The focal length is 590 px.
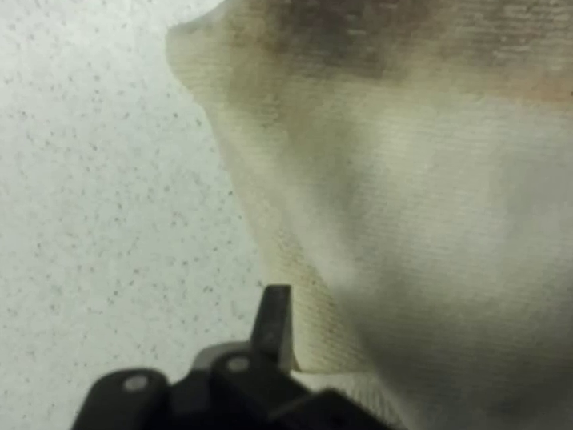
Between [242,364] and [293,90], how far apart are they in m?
0.082

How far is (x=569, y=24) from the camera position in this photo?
0.138 metres

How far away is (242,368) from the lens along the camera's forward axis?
0.114 m

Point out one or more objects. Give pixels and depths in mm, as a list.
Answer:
- cloth [482, 180]: 152 mm

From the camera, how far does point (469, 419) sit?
162 mm

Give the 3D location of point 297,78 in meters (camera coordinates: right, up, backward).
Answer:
(0.003, 0.038, -0.165)

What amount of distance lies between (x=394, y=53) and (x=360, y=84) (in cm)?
1.2

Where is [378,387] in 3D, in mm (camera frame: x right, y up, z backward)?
(27, -52, -172)

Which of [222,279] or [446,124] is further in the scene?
[222,279]

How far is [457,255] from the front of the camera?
0.158 meters

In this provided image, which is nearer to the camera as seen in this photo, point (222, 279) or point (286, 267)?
point (286, 267)

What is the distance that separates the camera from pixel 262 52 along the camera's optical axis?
0.165m

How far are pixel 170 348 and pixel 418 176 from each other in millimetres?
126

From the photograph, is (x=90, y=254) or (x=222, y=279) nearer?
(x=222, y=279)

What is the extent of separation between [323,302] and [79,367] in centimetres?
13.3

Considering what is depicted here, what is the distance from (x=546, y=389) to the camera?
155mm

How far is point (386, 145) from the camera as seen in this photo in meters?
0.162

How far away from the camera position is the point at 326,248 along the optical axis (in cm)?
16.8
